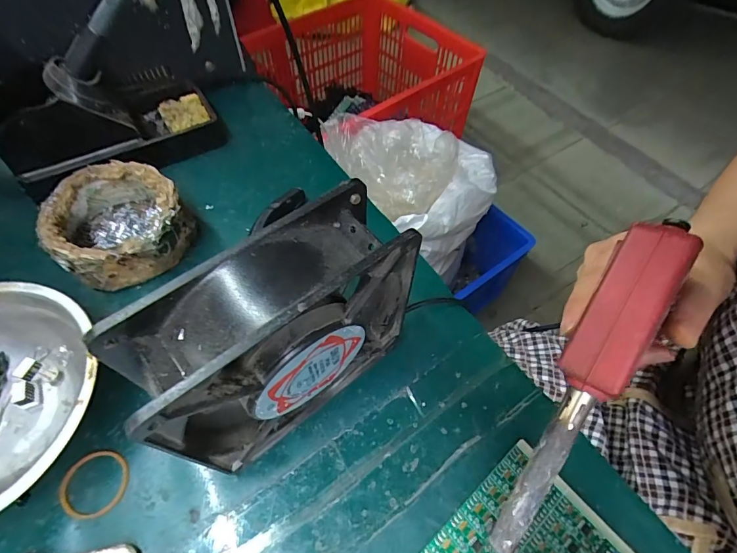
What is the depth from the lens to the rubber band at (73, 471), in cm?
20.6
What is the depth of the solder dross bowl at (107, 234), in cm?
27.2
